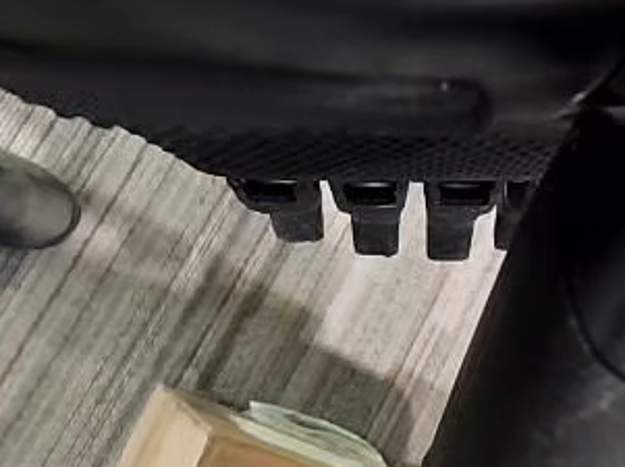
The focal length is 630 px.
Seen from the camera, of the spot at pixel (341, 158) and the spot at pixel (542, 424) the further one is the spot at pixel (341, 158).
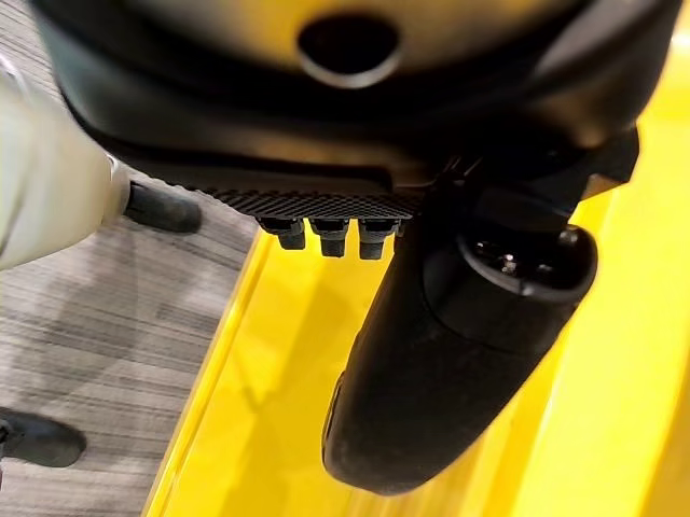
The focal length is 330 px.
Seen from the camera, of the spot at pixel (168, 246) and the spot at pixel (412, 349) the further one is the spot at pixel (168, 246).
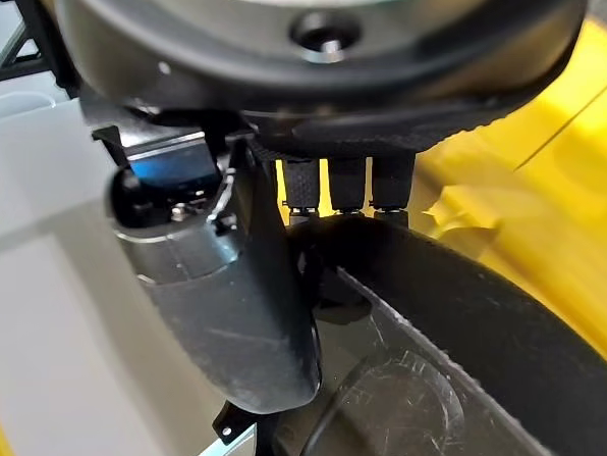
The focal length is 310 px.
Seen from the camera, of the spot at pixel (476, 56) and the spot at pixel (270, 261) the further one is the spot at pixel (270, 261).
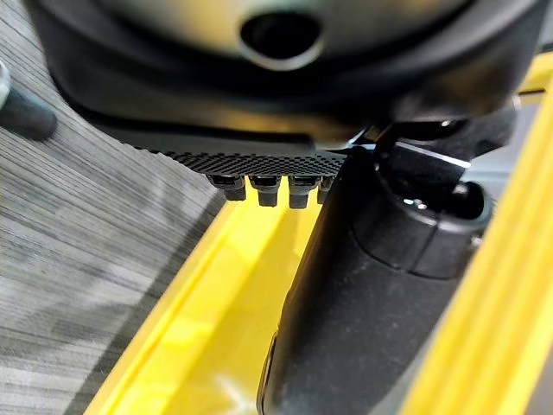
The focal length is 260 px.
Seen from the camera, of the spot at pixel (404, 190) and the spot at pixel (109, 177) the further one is the spot at pixel (109, 177).
